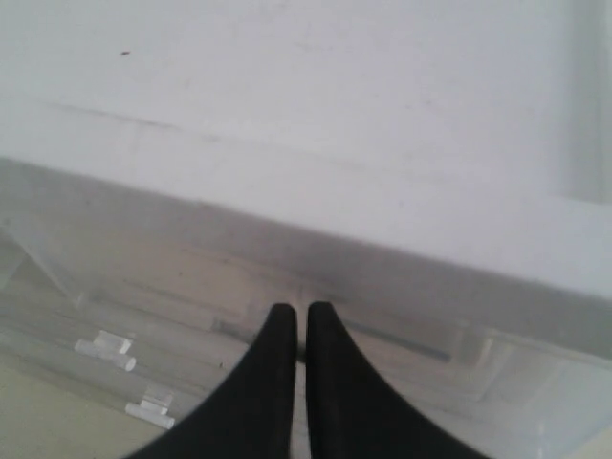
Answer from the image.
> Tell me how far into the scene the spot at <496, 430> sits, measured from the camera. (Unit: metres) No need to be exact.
0.15 metres
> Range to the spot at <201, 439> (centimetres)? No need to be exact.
6 centimetres
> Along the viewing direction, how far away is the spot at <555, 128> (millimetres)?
102 millimetres
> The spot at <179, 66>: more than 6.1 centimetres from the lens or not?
Yes
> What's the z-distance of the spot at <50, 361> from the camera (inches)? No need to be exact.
12 inches
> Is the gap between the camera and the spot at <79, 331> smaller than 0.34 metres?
Yes
